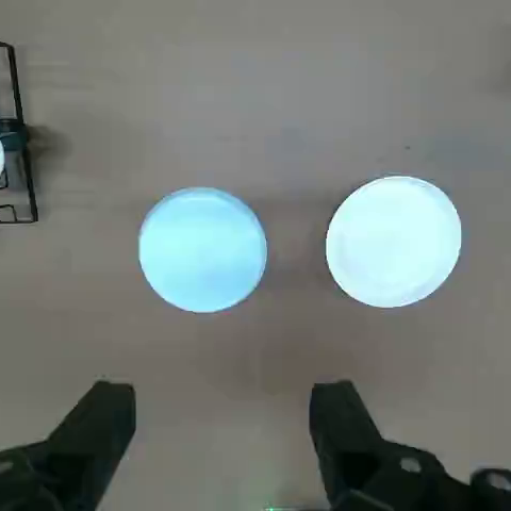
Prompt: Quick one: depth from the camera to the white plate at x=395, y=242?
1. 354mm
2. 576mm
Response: 2

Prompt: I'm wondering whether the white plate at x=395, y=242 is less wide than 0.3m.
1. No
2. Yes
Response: 2

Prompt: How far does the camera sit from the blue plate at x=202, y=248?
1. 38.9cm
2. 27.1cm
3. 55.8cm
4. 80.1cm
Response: 3

